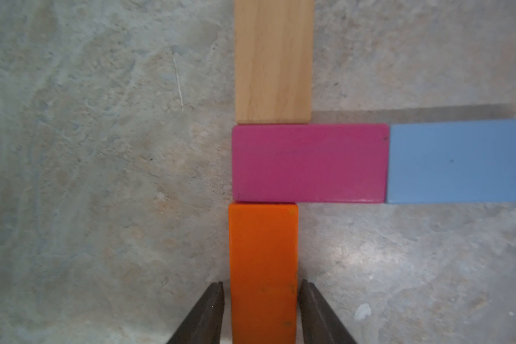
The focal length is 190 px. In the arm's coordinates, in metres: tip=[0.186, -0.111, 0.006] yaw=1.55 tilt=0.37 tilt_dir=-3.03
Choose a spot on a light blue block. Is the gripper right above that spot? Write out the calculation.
Light blue block: at (480, 160)
Where the gripper would land: (263, 289)
Gap right in the picture ~ 0.083 m
Gap up in the picture ~ 0.060 m
Picture right, in the arm's axes = (cos(yaw), sin(yaw)) = (cos(1.55), sin(1.55)) = (0.021, 1.000)
Picture up, in the arm's axes = (-sin(yaw), cos(yaw)) = (-1.000, 0.021)
Move = gap right * picture right + gap up * picture up = 0.083 * (0.021, 1.000) + 0.060 * (-1.000, 0.021) = (-0.058, 0.084) m
Goal = tip + move = (0.186, -0.111) + (-0.058, 0.084) = (0.128, -0.027) m
Length of the move = sqrt((-0.058)**2 + 0.084**2) = 0.102 m
Lined up (within 0.02 m)? 0.102 >= 0.02, so no
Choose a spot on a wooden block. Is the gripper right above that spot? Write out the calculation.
Wooden block: at (274, 24)
Where the gripper would land: (263, 289)
Gap right in the picture ~ 0.005 m
Gap up in the picture ~ 0.109 m
Picture right, in the arm's axes = (cos(yaw), sin(yaw)) = (cos(1.55), sin(1.55)) = (0.021, 1.000)
Picture up, in the arm's axes = (-sin(yaw), cos(yaw)) = (-1.000, 0.021)
Move = gap right * picture right + gap up * picture up = 0.005 * (0.021, 1.000) + 0.109 * (-1.000, 0.021) = (-0.109, 0.007) m
Goal = tip + move = (0.186, -0.111) + (-0.109, 0.007) = (0.077, -0.104) m
Length of the move = sqrt((-0.109)**2 + 0.007**2) = 0.109 m
Lined up (within 0.02 m)? 0.109 >= 0.02, so no
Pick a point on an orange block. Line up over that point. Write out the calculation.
Orange block: at (262, 225)
Where the gripper would land: (263, 289)
Gap right in the picture ~ 0.000 m
Gap up in the picture ~ 0.035 m
Picture right, in the arm's axes = (cos(yaw), sin(yaw)) = (cos(1.55), sin(1.55)) = (0.021, 1.000)
Picture up, in the arm's axes = (-sin(yaw), cos(yaw)) = (-1.000, 0.021)
Move = gap right * picture right + gap up * picture up = 0.000 * (0.021, 1.000) + 0.035 * (-1.000, 0.021) = (-0.035, 0.001) m
Goal = tip + move = (0.186, -0.111) + (-0.035, 0.001) = (0.151, -0.110) m
Length of the move = sqrt((-0.035)**2 + 0.001**2) = 0.035 m
Lined up to begin with (within 0.02 m)? 0.035 >= 0.02, so no
